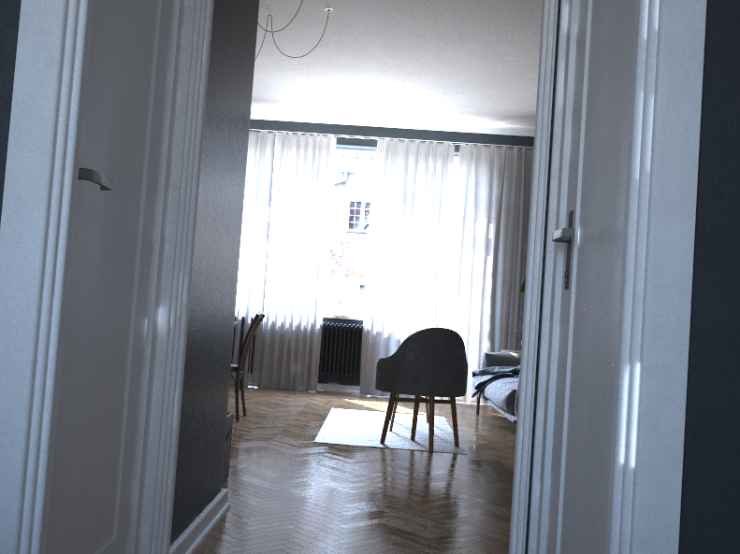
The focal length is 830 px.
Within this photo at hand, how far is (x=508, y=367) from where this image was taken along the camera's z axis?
730cm

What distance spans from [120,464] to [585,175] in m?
1.42

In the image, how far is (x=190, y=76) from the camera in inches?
93.9

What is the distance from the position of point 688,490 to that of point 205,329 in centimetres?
192

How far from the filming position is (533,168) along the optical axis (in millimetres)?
2391

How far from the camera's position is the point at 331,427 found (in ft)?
20.3

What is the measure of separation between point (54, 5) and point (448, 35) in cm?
512

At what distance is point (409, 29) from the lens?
6.16m

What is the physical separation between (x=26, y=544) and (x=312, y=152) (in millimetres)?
7807

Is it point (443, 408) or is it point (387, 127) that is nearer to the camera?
point (443, 408)

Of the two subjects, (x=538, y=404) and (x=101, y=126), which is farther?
(x=538, y=404)

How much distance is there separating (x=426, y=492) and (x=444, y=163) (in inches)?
211

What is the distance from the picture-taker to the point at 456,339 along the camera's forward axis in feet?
18.0

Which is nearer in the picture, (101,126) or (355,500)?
(101,126)

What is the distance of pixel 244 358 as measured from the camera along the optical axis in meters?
6.32

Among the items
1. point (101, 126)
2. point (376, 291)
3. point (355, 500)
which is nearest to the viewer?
point (101, 126)

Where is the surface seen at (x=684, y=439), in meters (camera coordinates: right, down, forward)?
(0.53, 0.27, 1.41)

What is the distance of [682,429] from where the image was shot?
4.52 ft

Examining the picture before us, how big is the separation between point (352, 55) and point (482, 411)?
3606 mm

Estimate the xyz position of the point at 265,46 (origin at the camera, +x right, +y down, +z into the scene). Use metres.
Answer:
(-0.86, -1.90, 6.78)

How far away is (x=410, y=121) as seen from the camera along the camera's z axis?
907cm

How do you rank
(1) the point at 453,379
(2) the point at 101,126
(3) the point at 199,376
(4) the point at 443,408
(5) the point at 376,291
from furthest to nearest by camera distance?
(5) the point at 376,291, (4) the point at 443,408, (1) the point at 453,379, (3) the point at 199,376, (2) the point at 101,126

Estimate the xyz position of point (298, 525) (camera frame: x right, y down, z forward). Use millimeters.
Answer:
(-284, 994, 3311)
